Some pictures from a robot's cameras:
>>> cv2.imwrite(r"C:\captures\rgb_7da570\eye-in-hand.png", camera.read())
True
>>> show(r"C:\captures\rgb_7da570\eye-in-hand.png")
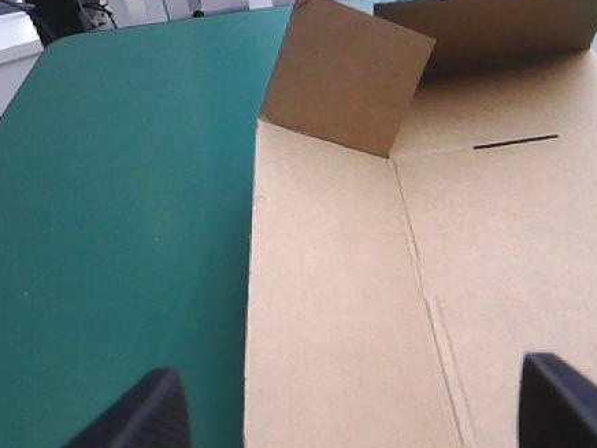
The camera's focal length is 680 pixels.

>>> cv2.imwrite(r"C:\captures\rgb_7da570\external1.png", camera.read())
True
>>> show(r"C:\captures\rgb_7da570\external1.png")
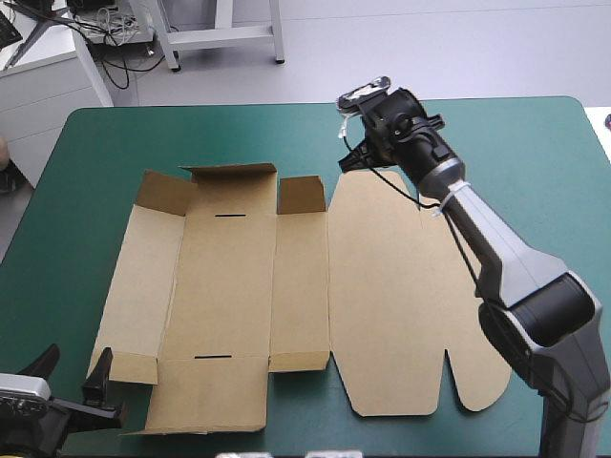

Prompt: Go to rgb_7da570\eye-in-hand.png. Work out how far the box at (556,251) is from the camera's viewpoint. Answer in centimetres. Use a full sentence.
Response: The box at (556,251) appears at a camera distance of 37.6 centimetres.

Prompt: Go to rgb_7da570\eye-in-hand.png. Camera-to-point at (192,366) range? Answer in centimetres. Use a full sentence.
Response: The estimated depth of the point at (192,366) from the camera is 34.6 centimetres.

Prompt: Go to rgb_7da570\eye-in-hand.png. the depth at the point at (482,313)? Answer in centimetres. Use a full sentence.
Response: Seen from the camera, the point at (482,313) lies at a depth of 34.8 centimetres.

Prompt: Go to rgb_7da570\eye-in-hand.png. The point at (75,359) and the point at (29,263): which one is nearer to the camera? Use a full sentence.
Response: Between the point at (75,359) and the point at (29,263), the lens is nearest to the point at (75,359).

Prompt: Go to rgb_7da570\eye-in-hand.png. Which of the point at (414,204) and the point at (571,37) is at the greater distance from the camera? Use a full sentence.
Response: Of the point at (414,204) and the point at (571,37), the one with the larger depth is the point at (571,37).

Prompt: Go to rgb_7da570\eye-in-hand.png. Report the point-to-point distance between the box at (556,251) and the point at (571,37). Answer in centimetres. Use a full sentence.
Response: The box at (556,251) and the point at (571,37) sit about 23.3 centimetres from each other.

